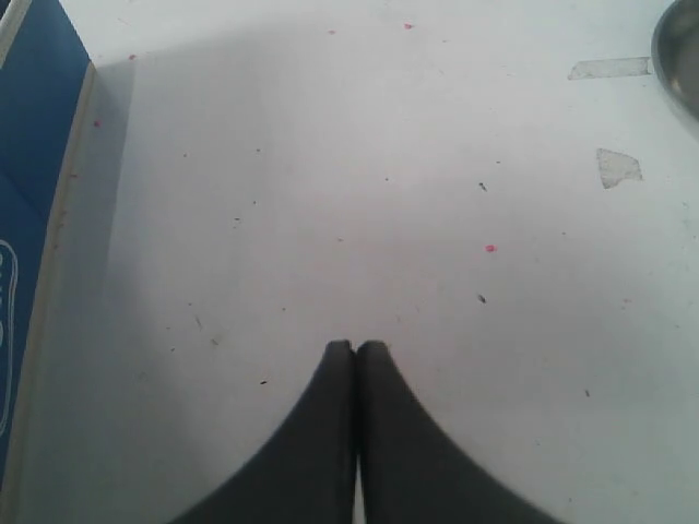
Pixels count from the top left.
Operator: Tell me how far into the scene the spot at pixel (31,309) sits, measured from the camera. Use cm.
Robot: 27.8 cm.
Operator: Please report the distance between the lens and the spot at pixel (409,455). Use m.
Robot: 0.074 m.
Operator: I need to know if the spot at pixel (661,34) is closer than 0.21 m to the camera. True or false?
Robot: False.
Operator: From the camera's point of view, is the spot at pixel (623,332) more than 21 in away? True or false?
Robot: False.
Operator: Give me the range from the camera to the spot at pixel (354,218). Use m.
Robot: 0.290 m.
